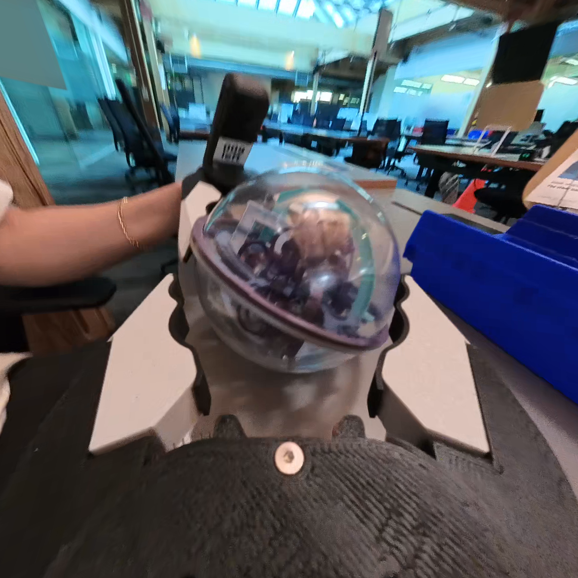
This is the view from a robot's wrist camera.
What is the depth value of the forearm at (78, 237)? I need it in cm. 32.9 cm.
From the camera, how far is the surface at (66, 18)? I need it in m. 4.205 m.
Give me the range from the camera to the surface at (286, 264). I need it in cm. 12.7 cm.
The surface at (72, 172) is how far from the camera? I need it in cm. 385.9 cm.
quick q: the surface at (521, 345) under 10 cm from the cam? Nope.
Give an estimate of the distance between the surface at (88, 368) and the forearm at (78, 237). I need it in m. 0.354 m.
